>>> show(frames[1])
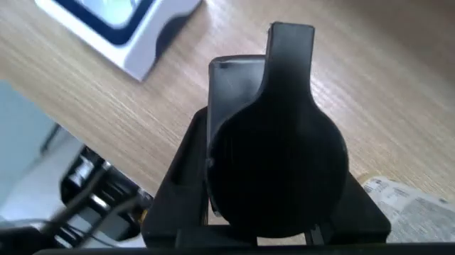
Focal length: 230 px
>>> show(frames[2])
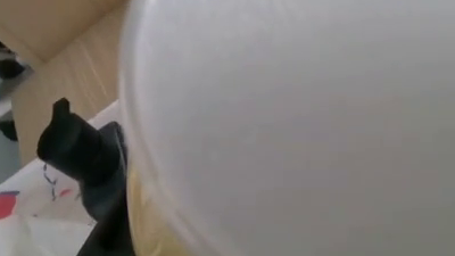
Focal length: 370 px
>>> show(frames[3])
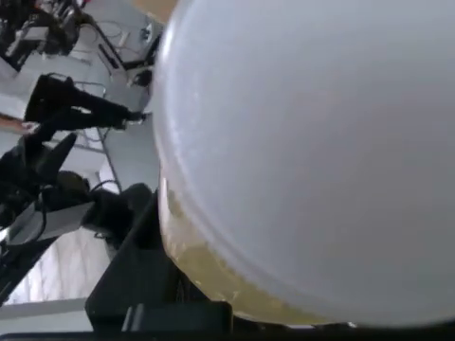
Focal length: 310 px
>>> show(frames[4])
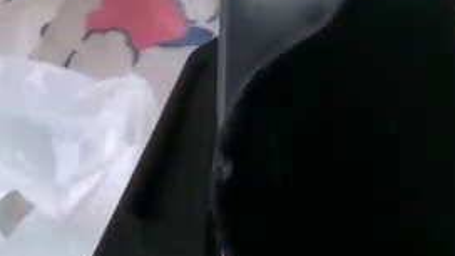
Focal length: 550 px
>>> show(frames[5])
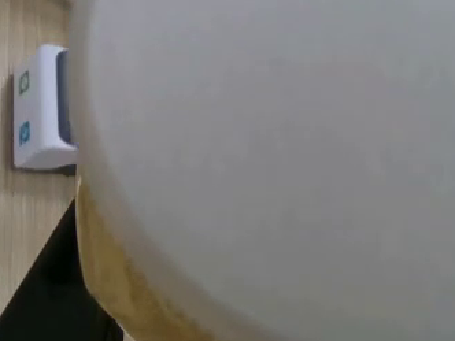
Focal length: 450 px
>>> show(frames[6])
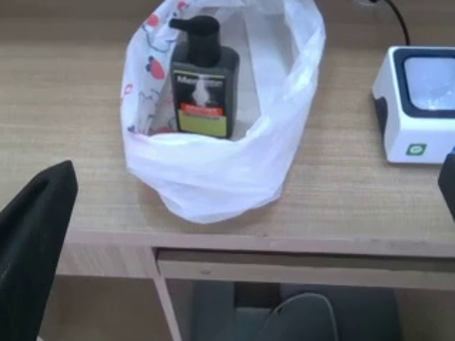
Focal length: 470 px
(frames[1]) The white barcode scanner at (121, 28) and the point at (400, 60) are 24.9 centimetres apart.
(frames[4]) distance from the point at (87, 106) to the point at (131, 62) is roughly 3.2 centimetres
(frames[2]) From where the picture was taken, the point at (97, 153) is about 20.9 centimetres away.
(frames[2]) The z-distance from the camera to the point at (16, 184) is 27.2 centimetres.
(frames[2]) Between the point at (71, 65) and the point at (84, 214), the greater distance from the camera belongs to the point at (71, 65).
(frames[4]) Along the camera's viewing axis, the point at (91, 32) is 22.6 centimetres out.
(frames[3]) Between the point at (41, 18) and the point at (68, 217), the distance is 150.2 centimetres.
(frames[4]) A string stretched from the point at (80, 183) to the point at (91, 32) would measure 7.3 centimetres.
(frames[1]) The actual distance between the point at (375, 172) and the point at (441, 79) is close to 10.9 centimetres.
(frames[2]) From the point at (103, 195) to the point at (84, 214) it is 10.8 centimetres.
